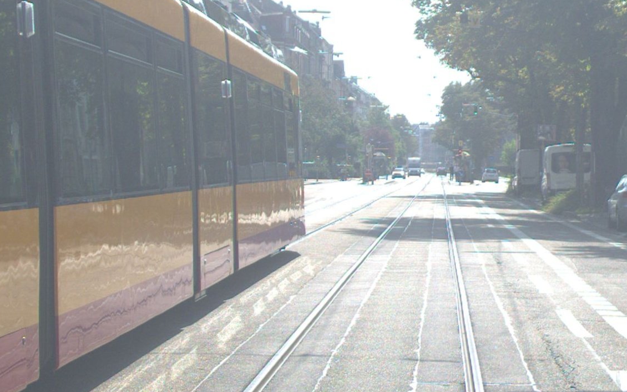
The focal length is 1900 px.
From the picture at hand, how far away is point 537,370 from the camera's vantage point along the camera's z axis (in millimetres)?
13454

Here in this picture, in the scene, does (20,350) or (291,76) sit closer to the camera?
(20,350)

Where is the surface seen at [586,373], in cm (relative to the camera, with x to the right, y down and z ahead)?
(196, 127, 1363)

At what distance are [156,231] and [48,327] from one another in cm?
359

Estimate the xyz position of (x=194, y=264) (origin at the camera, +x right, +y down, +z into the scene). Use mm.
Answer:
(-1004, 572, 16129)

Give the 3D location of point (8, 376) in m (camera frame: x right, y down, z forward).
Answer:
(-1.51, 0.89, 9.51)

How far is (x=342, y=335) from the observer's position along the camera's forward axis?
1641 cm

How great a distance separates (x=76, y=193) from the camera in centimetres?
1137

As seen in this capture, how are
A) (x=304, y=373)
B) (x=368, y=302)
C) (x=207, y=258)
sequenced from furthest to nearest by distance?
(x=368, y=302)
(x=207, y=258)
(x=304, y=373)

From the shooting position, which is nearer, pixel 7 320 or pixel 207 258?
pixel 7 320

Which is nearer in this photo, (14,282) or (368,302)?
(14,282)

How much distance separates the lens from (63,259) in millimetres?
10854

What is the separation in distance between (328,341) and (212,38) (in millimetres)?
3676

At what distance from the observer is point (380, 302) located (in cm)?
2002

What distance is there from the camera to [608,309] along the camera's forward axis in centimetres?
1983

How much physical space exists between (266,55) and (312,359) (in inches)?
354

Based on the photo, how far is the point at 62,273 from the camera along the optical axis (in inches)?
423

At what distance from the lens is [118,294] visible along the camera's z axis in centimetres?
1251

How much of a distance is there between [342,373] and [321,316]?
16.7 feet

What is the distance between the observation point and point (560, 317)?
61.7 ft

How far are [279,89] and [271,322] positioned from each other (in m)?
7.78

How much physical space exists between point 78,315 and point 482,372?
3521mm

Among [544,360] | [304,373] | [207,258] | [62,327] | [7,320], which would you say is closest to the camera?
[7,320]
